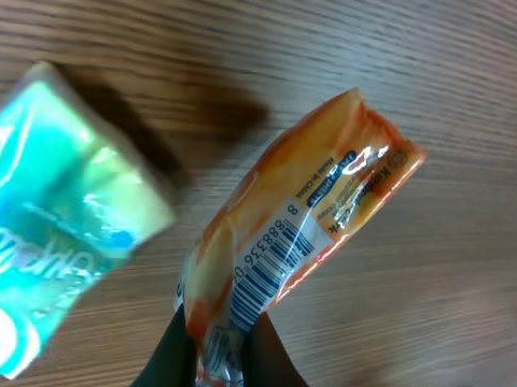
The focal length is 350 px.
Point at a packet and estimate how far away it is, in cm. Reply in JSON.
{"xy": [309, 232], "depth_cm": 7.2}
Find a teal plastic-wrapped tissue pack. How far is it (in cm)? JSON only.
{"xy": [17, 253], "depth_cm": 8.3}
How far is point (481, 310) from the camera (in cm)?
32.2
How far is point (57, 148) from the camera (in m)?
0.079
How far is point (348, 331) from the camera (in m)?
0.242
